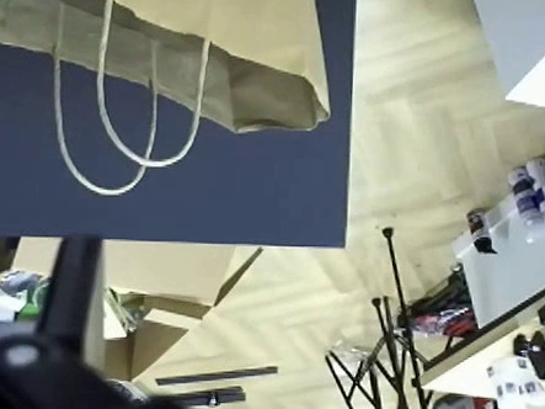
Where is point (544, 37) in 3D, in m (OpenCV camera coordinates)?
(0.410, -0.256, 1.419)

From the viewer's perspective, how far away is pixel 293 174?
0.967 meters

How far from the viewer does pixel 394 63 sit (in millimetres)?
2212

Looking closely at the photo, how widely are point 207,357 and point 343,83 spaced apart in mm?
2737

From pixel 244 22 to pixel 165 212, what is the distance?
1.171 ft

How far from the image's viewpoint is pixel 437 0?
6.735ft

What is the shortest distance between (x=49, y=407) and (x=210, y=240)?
0.850 meters

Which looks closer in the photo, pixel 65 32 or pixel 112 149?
pixel 65 32

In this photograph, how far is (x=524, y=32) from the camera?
57.54 inches

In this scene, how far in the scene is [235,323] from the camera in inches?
132.22

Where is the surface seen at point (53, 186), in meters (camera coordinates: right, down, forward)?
(-0.226, -0.018, 0.911)

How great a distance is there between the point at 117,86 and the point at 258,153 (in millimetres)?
164

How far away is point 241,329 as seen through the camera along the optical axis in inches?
134.06

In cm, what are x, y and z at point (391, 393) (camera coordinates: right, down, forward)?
(47.1, 76.0, 373.8)

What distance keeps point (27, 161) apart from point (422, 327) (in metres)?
2.529

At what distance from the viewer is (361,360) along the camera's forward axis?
374.9cm

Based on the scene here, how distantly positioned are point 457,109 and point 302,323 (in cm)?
128.3

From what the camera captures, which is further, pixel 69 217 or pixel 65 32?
pixel 69 217

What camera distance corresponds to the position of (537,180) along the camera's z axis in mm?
2623

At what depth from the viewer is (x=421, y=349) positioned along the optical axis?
3320 mm
